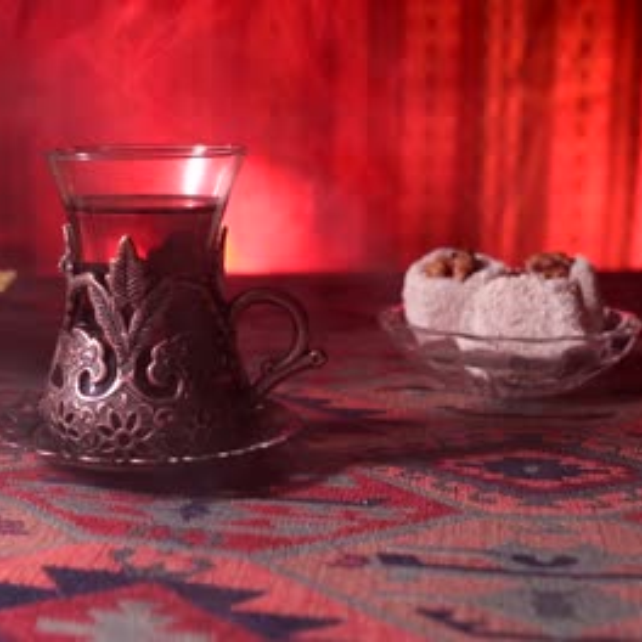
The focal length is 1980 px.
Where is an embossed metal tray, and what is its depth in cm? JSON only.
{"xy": [47, 446], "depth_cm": 69.5}
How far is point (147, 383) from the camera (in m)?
0.68
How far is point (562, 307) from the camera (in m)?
0.78
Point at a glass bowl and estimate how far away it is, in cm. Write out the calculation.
Position in the image: (514, 356)
Endpoints: (392, 341), (623, 356)
Span in pixels = √((623 − 392)² + (356 − 341)²) = 231 px
Physical span ≈ 9.3 cm
Depth = focal length × physical span / span in pixels = 1980 × 9.3 / 231 = 79.7 cm
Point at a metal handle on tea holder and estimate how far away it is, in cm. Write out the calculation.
Position in the image: (297, 339)
Endpoints: (263, 288), (288, 375)
Span in pixels = √((288 − 263)² + (375 − 288)²) = 91 px
Physical span ≈ 3.2 cm
Depth = focal length × physical span / span in pixels = 1980 × 3.2 / 91 = 69.6 cm
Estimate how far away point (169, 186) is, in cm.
68.4
